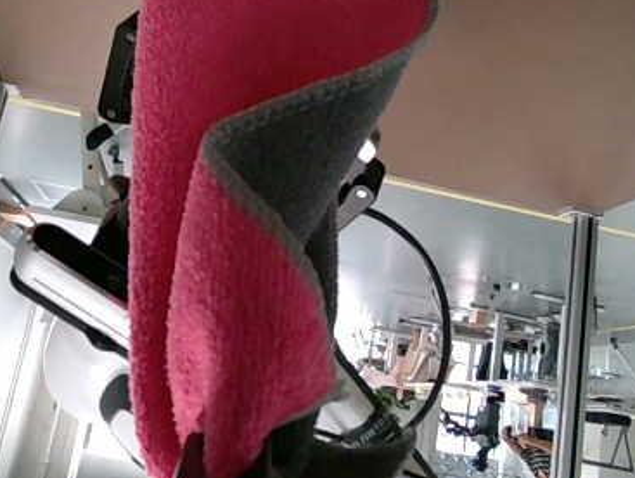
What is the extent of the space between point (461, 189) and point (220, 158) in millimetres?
1205

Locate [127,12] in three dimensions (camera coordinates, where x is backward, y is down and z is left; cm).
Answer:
(-86.7, -29.9, 25.2)

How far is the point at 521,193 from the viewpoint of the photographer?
1.27m

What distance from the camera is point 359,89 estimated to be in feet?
0.55

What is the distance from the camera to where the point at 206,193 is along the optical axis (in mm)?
156

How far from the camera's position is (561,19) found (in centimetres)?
74.1

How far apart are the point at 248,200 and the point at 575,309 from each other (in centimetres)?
130.0

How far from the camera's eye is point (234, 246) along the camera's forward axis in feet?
0.50

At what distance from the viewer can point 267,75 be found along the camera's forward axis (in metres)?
0.19

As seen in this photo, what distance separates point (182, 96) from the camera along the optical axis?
7.43 inches

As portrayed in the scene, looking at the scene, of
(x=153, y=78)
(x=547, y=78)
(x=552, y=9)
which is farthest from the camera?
(x=547, y=78)

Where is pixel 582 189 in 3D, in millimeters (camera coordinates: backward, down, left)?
(-1213, -88, -467)

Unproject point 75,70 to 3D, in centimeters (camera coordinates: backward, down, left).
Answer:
(-105.8, -27.4, 39.3)

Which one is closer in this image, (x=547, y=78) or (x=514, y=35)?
(x=514, y=35)

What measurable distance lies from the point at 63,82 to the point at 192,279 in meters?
1.07

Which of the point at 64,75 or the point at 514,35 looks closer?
the point at 514,35

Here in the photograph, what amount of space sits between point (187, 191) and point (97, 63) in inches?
37.47

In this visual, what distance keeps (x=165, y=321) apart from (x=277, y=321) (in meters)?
0.03

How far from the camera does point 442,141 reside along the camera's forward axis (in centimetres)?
110.4

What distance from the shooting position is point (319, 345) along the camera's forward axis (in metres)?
0.15

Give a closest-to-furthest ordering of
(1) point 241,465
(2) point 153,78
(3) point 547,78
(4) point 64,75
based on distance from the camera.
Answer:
1. (1) point 241,465
2. (2) point 153,78
3. (3) point 547,78
4. (4) point 64,75

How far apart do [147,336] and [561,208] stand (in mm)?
1260

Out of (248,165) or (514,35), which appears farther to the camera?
(514,35)
